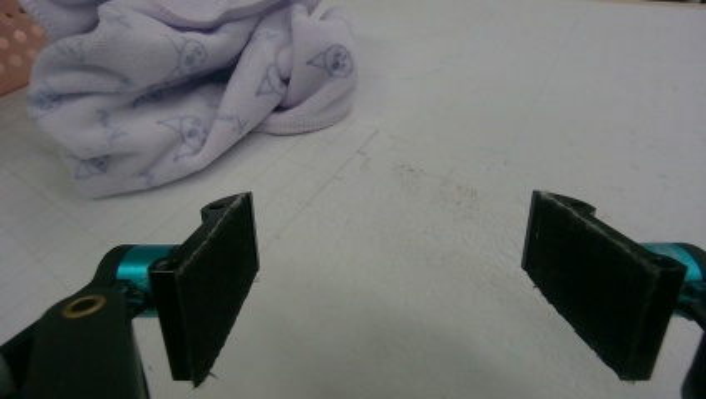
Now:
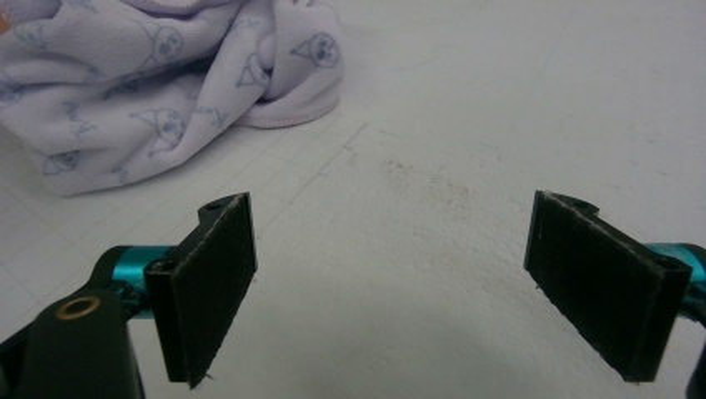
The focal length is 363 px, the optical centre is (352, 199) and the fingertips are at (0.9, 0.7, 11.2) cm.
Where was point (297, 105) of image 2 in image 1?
[312, 113]
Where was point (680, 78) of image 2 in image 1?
[680, 87]
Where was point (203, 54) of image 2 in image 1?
[224, 64]
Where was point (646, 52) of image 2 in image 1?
[648, 61]
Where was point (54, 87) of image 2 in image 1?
[89, 96]
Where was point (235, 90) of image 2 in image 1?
[254, 99]
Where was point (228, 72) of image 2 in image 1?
[248, 81]
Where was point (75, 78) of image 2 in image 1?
[109, 88]
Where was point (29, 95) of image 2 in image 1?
[66, 104]
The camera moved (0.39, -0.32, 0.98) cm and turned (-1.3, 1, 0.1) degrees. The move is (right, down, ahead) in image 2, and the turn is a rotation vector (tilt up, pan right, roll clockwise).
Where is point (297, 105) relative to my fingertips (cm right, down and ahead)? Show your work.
In image 1: (312, 113)
Lens distortion: small
Without the rotation = (312, 113) rotated by (1.3, -1, -0.1) degrees = (305, 104)
Disparity in x = 305 - 297 = 8 px, too small to triangulate
Depth by eye ≈ 21.8 cm
Right of the camera = (x - centre x) * depth / focal length = (297 - 352) * 21.8 / 363 = -3.3 cm
Down from the camera = (y - centre y) * depth / focal length = (105 - 199) * 21.8 / 363 = -5.6 cm
From the fingertips = (right, down, depth) - fingertips = (-3.3, -5.6, 21.8) - (0.9, 0.7, 11.2) = (-4.2, -6.3, 10.6) cm
Between the fingers? no
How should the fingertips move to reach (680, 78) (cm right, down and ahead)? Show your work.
In image 1: (680, 87)
Lens distortion: small
Without the rotation = (680, 87) rotated by (1.3, -1, -0.1) degrees = (671, 79)
Disparity in x = 671 - 680 = -9 px, too small to triangulate
Depth by eye ≈ 21.5 cm
Right of the camera ≈ 19.6 cm
Down from the camera ≈ -7.2 cm
From the fingertips = (right, down, depth) - fingertips = (19.6, -7.2, 21.5) - (0.9, 0.7, 11.2) = (18.7, -7.9, 10.3) cm
Between the fingers? no
